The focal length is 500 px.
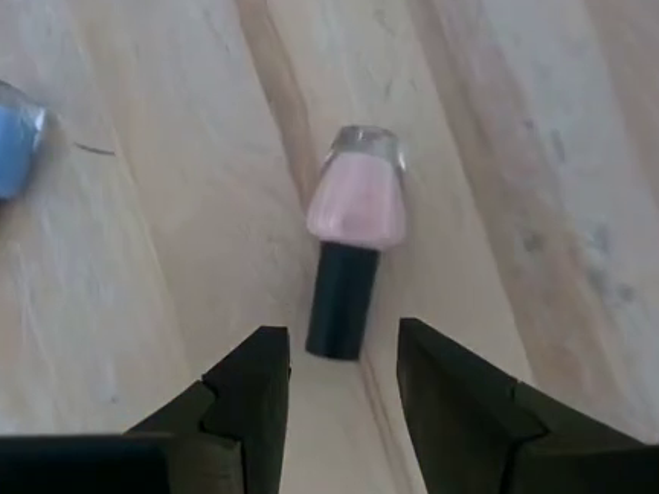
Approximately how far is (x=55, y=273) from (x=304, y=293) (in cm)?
7.9

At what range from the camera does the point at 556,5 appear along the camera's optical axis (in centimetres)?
14.9

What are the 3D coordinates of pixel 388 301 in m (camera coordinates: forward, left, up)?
(0.149, -0.017, -0.016)

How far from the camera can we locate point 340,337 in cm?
13.6

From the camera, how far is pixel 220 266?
0.150m

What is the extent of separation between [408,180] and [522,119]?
0.123 feet

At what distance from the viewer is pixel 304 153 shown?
0.491 feet

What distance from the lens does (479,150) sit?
5.85 inches

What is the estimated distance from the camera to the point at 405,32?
0.490 ft

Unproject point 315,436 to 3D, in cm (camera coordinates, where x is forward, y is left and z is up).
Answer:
(14.9, 0.5, -5.7)

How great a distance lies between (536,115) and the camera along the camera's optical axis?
148 mm

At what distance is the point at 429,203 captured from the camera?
14.9 cm

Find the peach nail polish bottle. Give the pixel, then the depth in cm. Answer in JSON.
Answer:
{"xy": [348, 243], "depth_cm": 13.4}

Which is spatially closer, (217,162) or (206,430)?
(206,430)

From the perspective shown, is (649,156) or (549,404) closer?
(549,404)

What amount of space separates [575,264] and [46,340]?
163 millimetres

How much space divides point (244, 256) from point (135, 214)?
0.037 m
